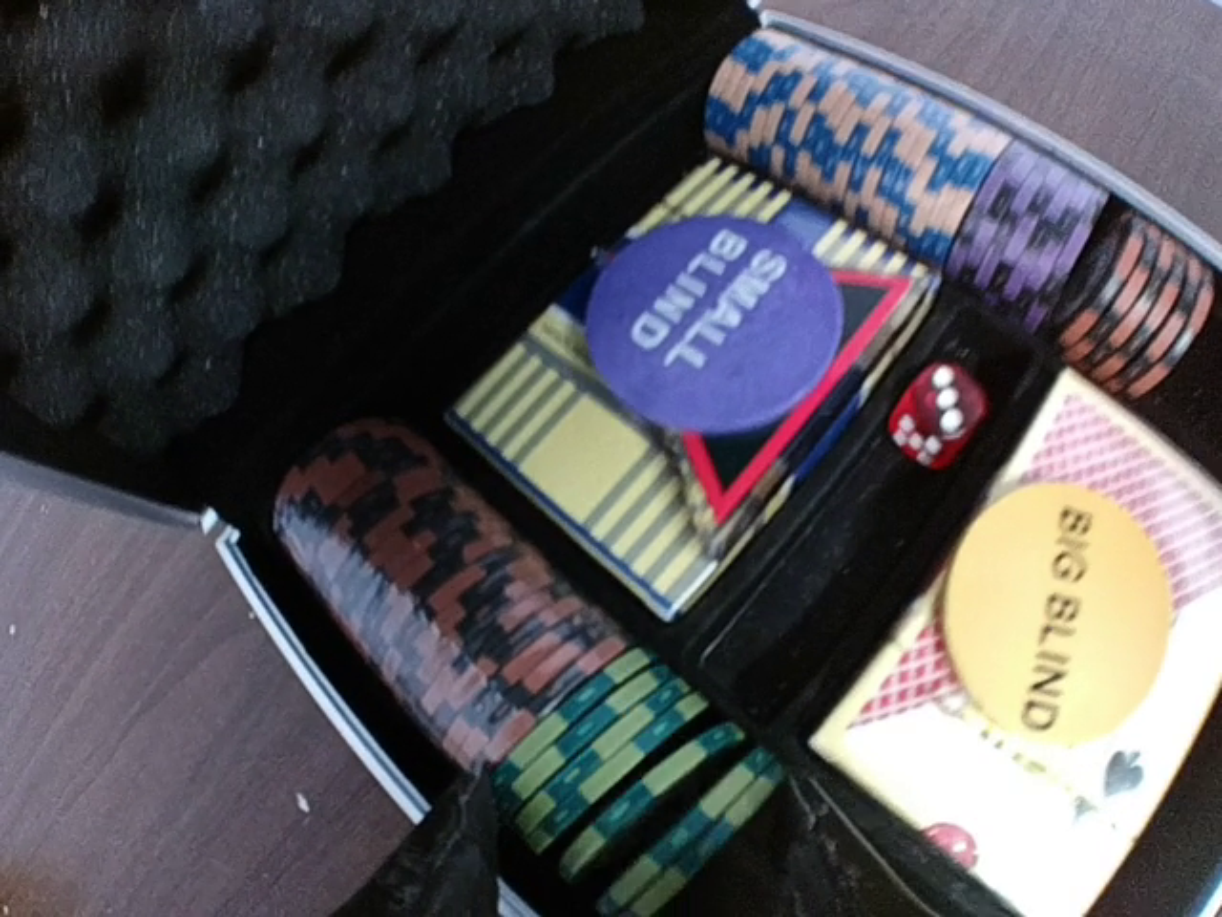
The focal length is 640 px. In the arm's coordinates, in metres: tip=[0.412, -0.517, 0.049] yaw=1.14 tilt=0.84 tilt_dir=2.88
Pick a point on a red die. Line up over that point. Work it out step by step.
Red die: pixel (940, 411)
Going straight down, the gripper lands at: (635, 811)
Offset right in the picture ≈ 0.060 m
Offset up in the picture ≈ 0.071 m
Picture right, in the arm's axes = (cos(yaw), sin(yaw)) = (cos(1.14), sin(1.14)) = (0.418, 0.909)
Picture up, in the arm's axes = (-sin(yaw), cos(yaw)) = (-0.909, 0.418)
Move = offset right * picture right + offset up * picture up = 0.060 * (0.418, 0.909) + 0.071 * (-0.909, 0.418) = (-0.039, 0.084) m
Target = tip + move = (0.412, -0.517) + (-0.039, 0.084) = (0.373, -0.433) m
Length of the move = sqrt((-0.039)^2 + 0.084^2) = 0.093 m
Lined up before moving (within 0.02 m)? 0.093 >= 0.02, so no
